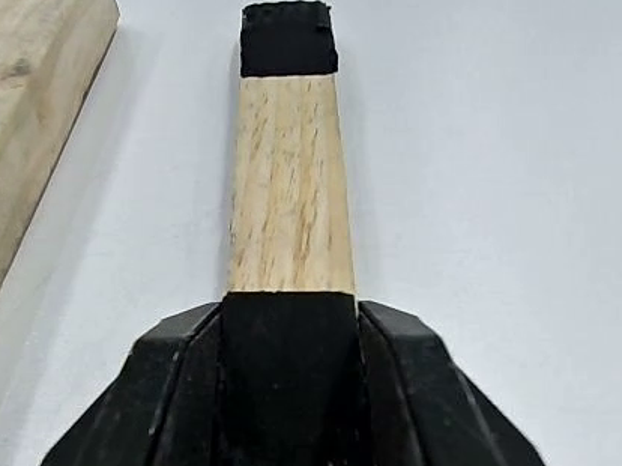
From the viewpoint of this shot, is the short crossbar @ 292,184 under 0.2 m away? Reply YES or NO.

YES

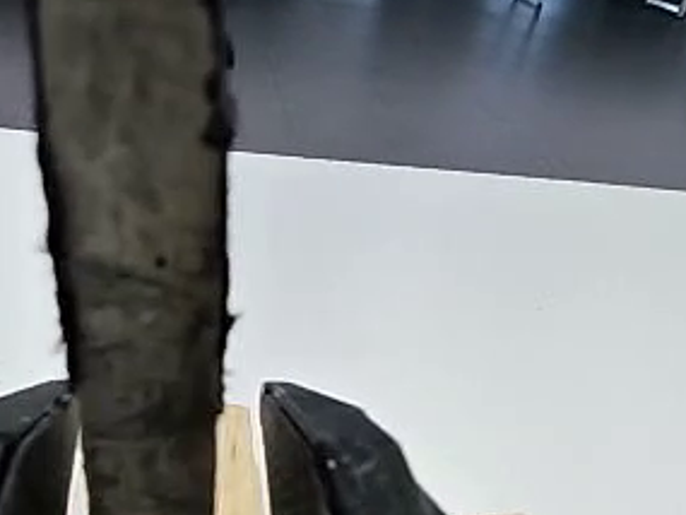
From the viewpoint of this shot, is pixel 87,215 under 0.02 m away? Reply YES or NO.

NO

